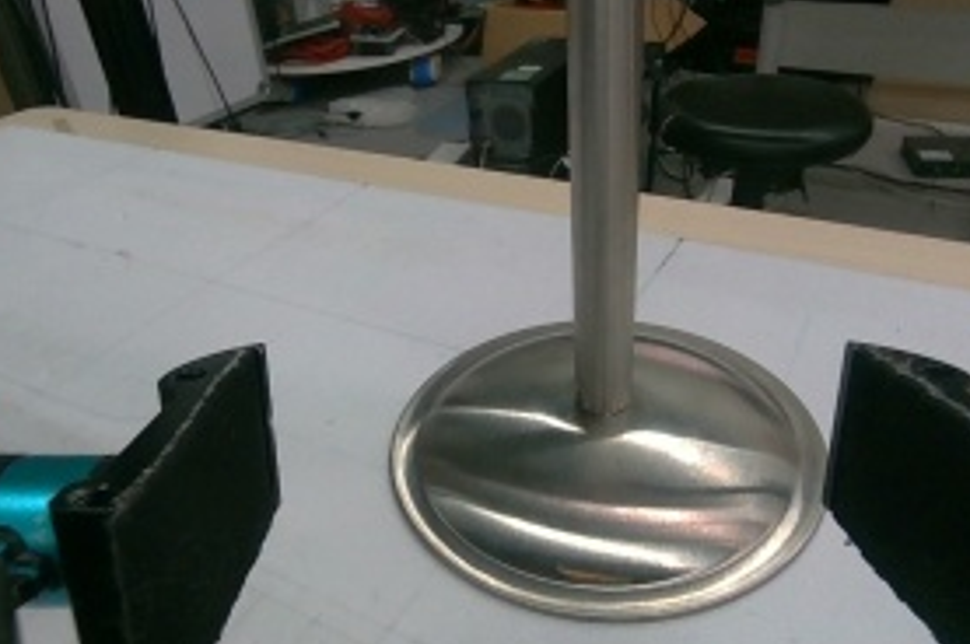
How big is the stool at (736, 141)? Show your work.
Actual size ≈ 27.3 cm
Edge pixels: (663, 141), (863, 141)
Apparent size = 863 − 663 = 200 px
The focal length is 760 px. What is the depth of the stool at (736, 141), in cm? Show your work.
Distance from the camera = focal length × actual size / apparent size = 760 × 27.3 / 200 = 103.7 cm
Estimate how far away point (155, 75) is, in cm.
134.1
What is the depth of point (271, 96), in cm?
275.9
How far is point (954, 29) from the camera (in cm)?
157.5
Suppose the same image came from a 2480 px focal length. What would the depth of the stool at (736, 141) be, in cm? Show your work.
Distance from the camera = focal length × actual size / apparent size = 2480 × 27.3 / 200 = 338.5 cm
